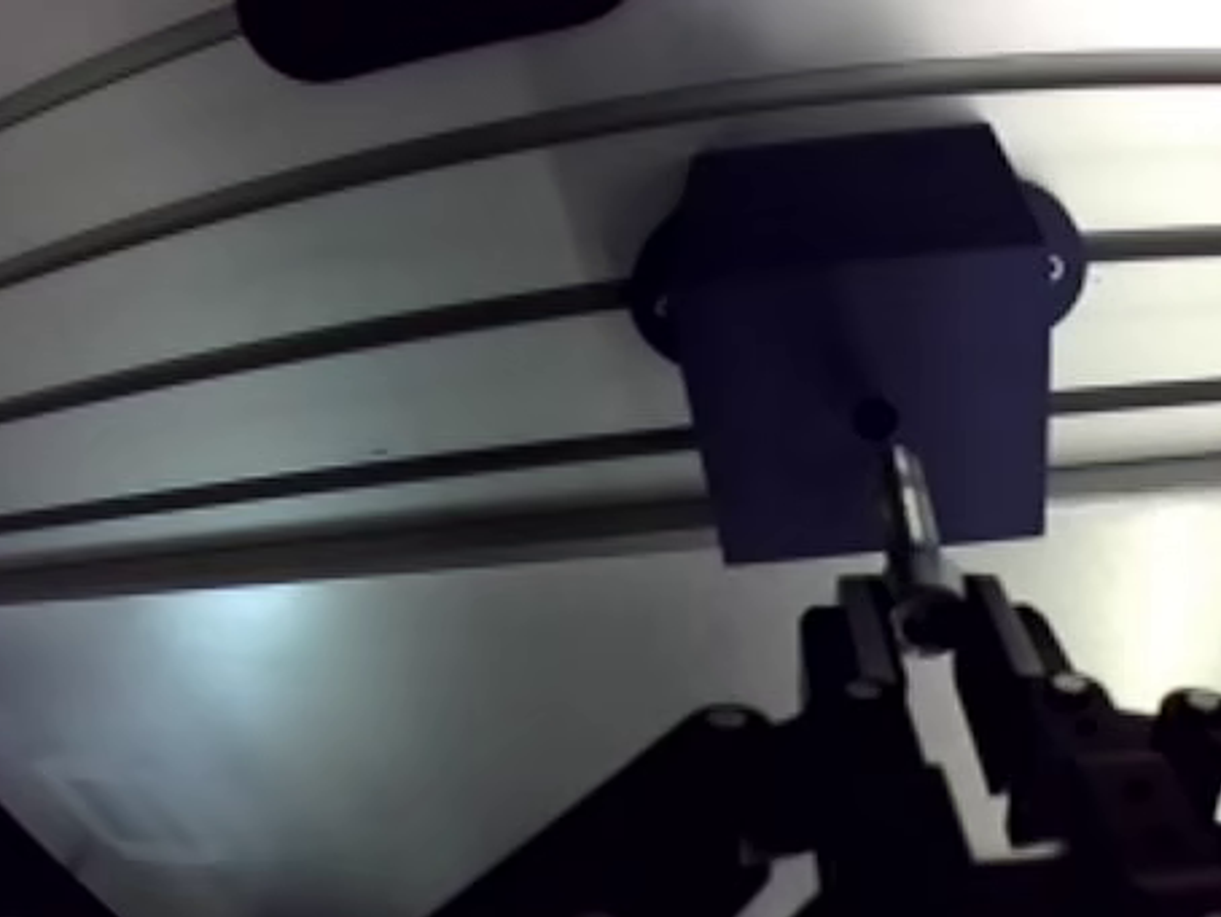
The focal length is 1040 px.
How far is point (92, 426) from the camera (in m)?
0.31
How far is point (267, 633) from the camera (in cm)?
35.4
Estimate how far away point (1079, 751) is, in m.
0.12
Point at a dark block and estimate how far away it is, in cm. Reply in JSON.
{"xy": [813, 267], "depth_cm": 19.1}
